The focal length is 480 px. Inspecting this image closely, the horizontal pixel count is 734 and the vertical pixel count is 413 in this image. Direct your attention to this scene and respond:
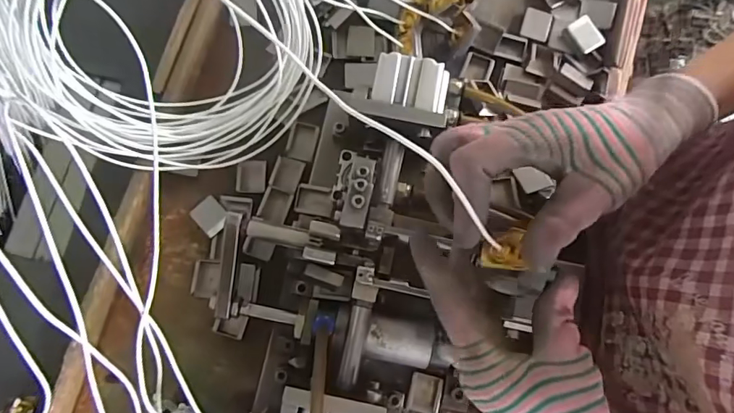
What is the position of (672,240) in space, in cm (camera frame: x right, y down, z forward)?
(17.4, 2.0, 27.3)

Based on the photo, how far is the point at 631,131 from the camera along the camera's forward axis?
26.8 centimetres

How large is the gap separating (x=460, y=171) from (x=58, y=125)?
31.8 cm

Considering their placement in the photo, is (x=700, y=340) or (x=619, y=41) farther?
(x=619, y=41)

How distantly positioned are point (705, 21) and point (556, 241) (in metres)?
1.01

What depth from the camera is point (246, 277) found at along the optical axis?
42.1 centimetres

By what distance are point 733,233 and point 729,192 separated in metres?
0.03

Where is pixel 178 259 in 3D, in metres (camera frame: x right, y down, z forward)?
(-0.171, 0.048, 0.436)

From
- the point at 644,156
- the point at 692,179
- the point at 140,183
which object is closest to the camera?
the point at 644,156

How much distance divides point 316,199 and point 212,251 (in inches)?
4.04

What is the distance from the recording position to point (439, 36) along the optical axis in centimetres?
48.1

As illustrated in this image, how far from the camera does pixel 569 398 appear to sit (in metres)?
0.25

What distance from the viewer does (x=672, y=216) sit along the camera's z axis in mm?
306

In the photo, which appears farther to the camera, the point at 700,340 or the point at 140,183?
the point at 140,183

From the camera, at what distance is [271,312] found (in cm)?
39.1

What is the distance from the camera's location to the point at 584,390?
25.4 cm

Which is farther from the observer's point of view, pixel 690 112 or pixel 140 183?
pixel 140 183

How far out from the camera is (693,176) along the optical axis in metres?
0.33

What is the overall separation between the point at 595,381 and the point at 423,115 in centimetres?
20.8

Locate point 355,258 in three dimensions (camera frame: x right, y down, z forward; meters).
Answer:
(-0.009, 0.041, 0.380)

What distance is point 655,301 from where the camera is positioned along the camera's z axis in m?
0.26

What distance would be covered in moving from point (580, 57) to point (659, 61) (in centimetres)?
88.2

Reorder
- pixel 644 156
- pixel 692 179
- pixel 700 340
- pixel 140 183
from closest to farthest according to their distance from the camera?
1. pixel 700 340
2. pixel 644 156
3. pixel 692 179
4. pixel 140 183
